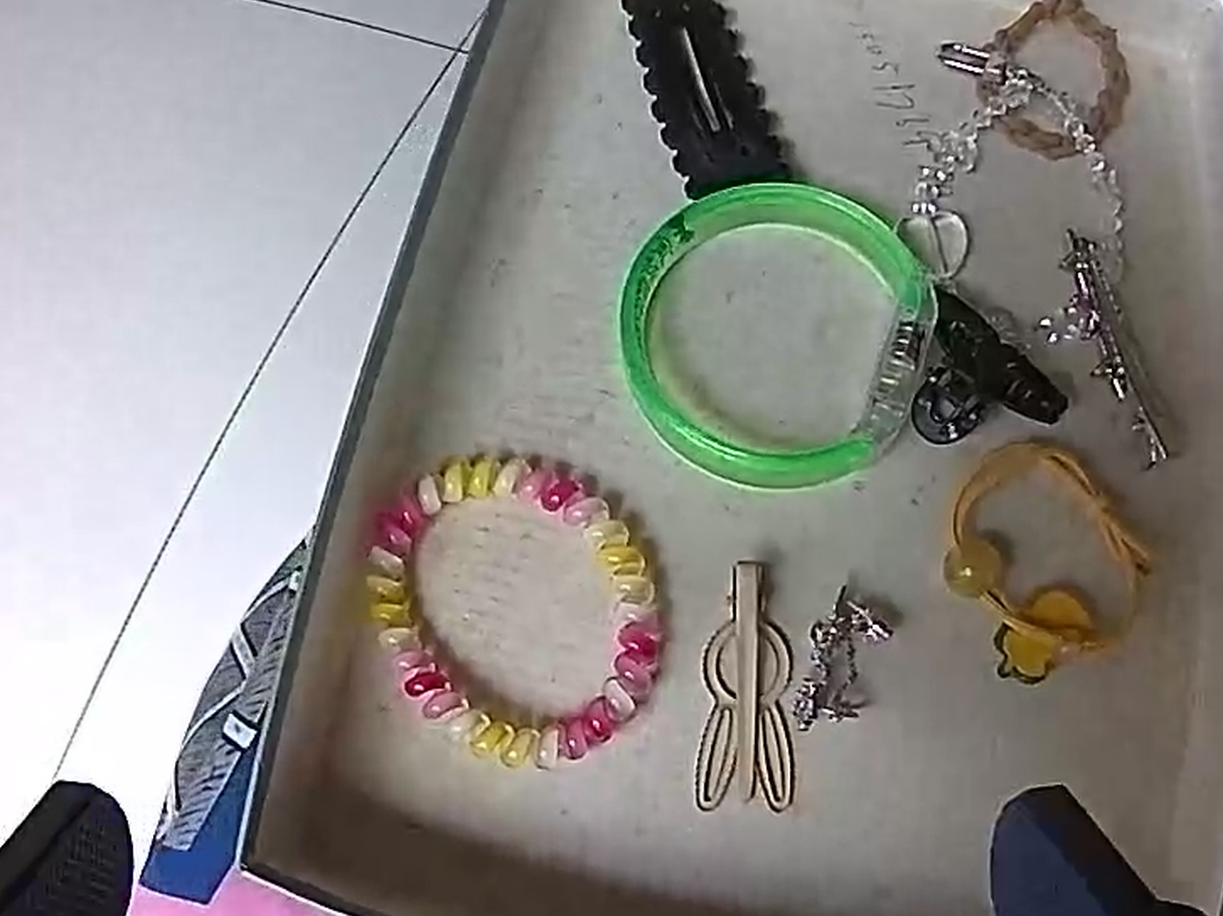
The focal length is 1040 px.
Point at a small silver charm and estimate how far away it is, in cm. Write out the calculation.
Pixel: (853, 617)
Edges: (815, 723), (864, 597)
Size in pixels = sqrt((864 - 815)**2 + (723 - 597)**2) = 135 px
Actual size ~ 3.0 cm
Distance from the camera = focal length * actual size / size in pixels = 1040 * 3.0 / 135 = 23.1 cm
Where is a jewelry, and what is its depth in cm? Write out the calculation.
Pixel: (507, 738)
Edges: (443, 464), (587, 752)
Size in pixels = sqrt((587 - 443)**2 + (752 - 464)**2) = 322 px
Actual size ~ 7.4 cm
Distance from the camera = focal length * actual size / size in pixels = 1040 * 7.4 / 322 = 23.9 cm
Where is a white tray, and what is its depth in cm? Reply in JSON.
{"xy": [844, 913], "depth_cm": 21.4}
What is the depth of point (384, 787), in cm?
23.2
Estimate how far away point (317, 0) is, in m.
1.01
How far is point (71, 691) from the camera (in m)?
0.83
